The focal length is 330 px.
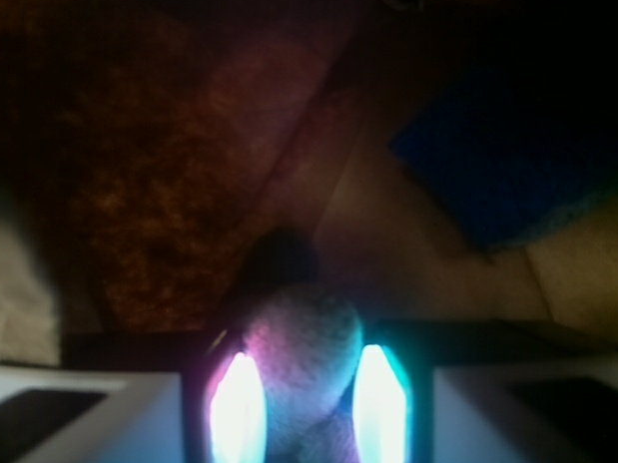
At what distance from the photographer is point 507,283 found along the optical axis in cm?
7.8

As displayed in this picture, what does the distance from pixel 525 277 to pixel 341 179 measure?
0.173 feet

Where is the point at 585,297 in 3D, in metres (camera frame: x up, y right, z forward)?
(-0.015, 0.063, 0.071)

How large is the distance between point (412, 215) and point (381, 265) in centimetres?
1.6

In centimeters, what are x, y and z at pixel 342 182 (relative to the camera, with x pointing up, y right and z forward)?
(1.4, 1.0, 9.6)

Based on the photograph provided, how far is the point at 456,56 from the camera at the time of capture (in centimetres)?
8.6

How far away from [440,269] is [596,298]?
35 mm

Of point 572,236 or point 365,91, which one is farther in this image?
point 365,91

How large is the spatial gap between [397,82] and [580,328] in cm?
7.6

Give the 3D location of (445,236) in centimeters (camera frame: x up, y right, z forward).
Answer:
(-0.1, 3.5, 8.4)

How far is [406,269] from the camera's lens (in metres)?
0.087

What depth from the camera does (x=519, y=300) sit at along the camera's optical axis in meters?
0.076

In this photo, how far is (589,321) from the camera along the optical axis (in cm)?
7.0

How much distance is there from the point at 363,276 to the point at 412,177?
30mm

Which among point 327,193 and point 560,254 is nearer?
point 560,254

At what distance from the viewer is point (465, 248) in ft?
0.270

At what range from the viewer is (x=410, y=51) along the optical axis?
9.0cm

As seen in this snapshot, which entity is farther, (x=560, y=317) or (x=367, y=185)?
(x=367, y=185)

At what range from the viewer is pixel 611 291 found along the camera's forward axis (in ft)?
0.225

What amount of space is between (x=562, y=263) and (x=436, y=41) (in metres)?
0.065

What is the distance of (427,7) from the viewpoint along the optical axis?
0.089 m
